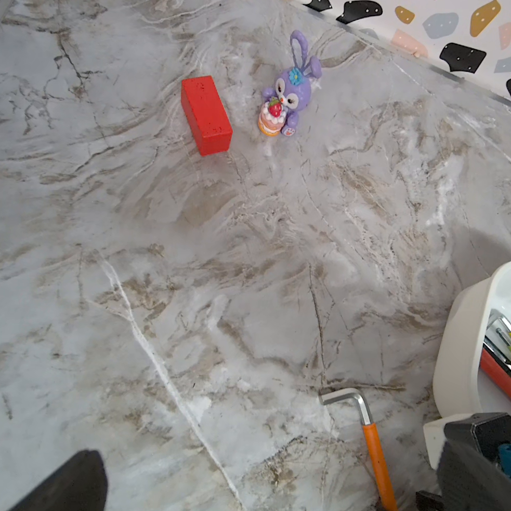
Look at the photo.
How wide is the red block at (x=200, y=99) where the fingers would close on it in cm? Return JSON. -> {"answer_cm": 3.4}
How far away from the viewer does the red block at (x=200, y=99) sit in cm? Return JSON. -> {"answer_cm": 31.2}
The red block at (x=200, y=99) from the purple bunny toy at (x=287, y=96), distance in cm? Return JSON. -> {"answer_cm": 7.8}
